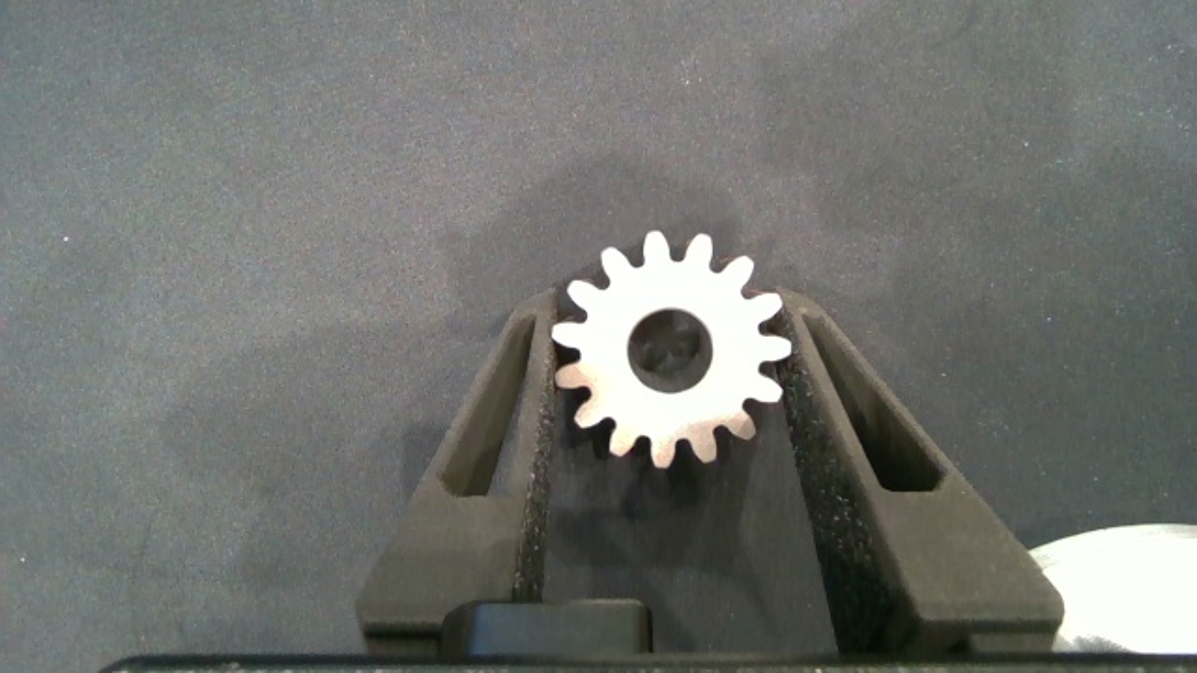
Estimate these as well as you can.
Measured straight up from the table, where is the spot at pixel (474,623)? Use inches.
3.0 inches

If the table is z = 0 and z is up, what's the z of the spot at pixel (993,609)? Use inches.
2.8 inches

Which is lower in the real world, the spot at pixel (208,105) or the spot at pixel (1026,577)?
the spot at pixel (208,105)

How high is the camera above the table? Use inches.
5.2 inches

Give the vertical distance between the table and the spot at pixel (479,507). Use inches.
2.4 inches

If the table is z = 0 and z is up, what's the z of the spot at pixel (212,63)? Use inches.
0.0 inches

